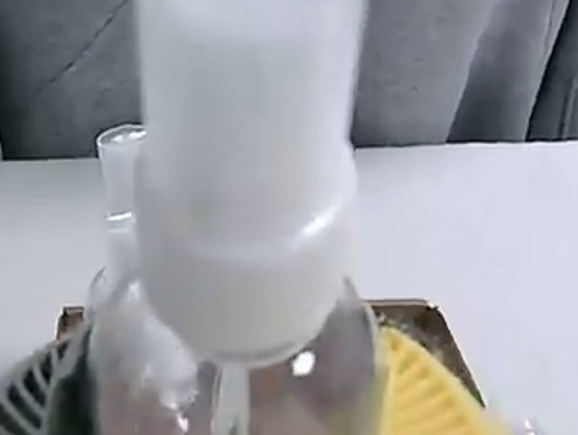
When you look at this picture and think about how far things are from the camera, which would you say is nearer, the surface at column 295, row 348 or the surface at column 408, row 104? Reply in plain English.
For the surface at column 295, row 348 versus the surface at column 408, row 104, closer to the camera is the surface at column 295, row 348.

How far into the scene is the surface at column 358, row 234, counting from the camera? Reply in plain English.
The camera's distance to the surface at column 358, row 234 comes out to 0.439 m.

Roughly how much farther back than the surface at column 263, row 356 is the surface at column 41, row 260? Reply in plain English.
Relative to the camera, the surface at column 41, row 260 is deeper than the surface at column 263, row 356 by 0.304 m.

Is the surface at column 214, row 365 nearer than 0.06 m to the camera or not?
no

